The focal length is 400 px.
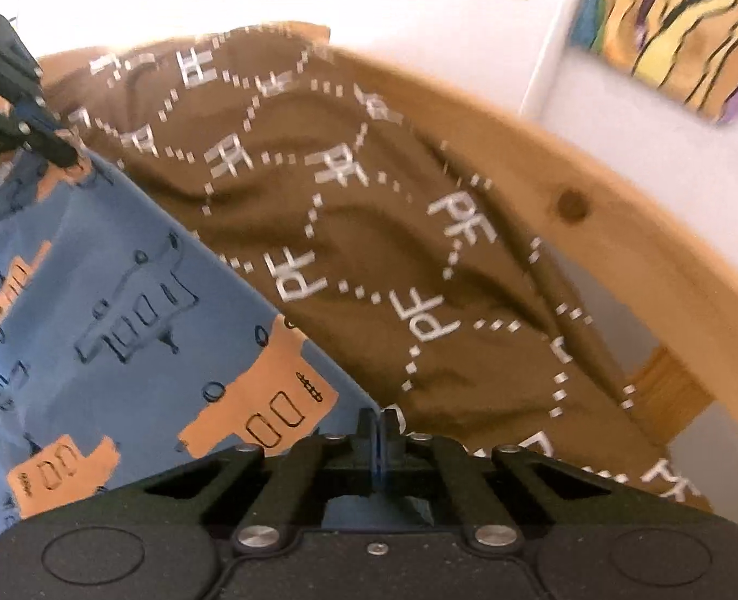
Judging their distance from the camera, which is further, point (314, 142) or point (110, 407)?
point (314, 142)

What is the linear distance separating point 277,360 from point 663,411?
205 mm

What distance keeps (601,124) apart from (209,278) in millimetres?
269

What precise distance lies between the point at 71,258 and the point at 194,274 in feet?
0.30

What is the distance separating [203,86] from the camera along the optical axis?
0.829 feet

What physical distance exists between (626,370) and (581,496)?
0.16 metres

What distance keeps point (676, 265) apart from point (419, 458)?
0.543 feet

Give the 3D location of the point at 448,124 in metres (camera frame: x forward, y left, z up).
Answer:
(0.258, -0.054, 0.122)

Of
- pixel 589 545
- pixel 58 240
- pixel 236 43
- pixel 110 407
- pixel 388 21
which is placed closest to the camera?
pixel 589 545

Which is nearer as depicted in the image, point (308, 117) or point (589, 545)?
point (589, 545)

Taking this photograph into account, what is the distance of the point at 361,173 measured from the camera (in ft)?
0.72

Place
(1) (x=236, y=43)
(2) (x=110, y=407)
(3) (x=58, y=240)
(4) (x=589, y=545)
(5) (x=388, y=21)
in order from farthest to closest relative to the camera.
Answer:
(5) (x=388, y=21) > (1) (x=236, y=43) > (3) (x=58, y=240) > (2) (x=110, y=407) > (4) (x=589, y=545)

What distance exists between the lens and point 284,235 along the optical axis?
0.22 meters

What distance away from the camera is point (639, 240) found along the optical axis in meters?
0.17

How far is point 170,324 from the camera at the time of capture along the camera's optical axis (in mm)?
185

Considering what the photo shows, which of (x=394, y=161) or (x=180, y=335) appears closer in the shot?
(x=180, y=335)

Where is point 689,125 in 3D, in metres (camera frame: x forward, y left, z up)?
(0.177, -0.200, 0.114)

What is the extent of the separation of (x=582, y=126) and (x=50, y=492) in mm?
401

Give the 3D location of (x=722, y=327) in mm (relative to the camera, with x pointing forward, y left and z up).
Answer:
(141, -173, -10)

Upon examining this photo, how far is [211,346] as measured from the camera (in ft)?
0.59

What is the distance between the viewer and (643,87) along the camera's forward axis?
195 millimetres

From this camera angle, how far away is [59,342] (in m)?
0.18

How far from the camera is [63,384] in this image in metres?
0.17
